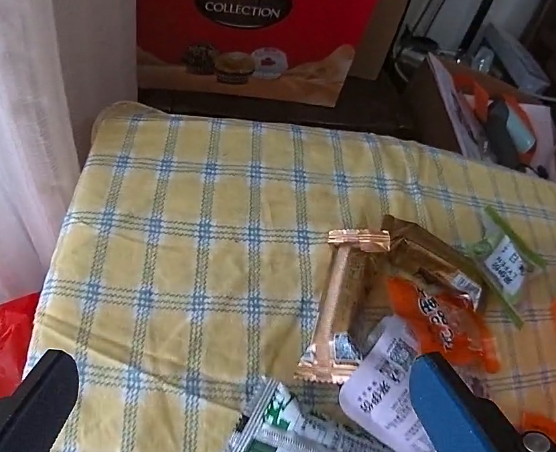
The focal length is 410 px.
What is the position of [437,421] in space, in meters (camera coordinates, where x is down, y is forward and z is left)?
(0.048, 0.090, -0.041)

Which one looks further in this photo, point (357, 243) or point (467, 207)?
point (467, 207)

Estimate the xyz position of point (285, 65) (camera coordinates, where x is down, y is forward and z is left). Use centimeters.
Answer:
(-21.9, 53.5, -1.3)

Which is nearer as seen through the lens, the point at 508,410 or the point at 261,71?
the point at 508,410

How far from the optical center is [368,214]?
0.27 meters

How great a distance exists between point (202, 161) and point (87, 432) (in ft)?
0.59

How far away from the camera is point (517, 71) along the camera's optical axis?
31.73 inches

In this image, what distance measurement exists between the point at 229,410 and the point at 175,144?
0.575ft

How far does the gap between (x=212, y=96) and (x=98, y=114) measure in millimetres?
275

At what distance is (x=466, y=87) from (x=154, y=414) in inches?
28.64

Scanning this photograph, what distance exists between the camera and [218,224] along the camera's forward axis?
242 mm

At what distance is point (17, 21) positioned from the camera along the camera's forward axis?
15.3cm

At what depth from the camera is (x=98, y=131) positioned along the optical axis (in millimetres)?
271

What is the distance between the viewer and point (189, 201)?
0.25 m

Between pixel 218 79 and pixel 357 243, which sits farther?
pixel 218 79

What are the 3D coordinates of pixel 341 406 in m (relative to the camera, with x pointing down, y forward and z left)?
(0.084, 0.179, -0.031)

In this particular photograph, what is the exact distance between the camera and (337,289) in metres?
0.21

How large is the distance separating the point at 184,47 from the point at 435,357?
50.2 centimetres

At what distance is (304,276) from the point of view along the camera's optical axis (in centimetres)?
23.3

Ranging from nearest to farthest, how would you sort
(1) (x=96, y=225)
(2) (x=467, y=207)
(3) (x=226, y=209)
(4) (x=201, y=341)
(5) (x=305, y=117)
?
1. (4) (x=201, y=341)
2. (1) (x=96, y=225)
3. (3) (x=226, y=209)
4. (2) (x=467, y=207)
5. (5) (x=305, y=117)

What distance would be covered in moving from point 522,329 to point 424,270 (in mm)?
94

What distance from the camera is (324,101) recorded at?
0.59m

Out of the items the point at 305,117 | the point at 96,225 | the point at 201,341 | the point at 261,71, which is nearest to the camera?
the point at 201,341
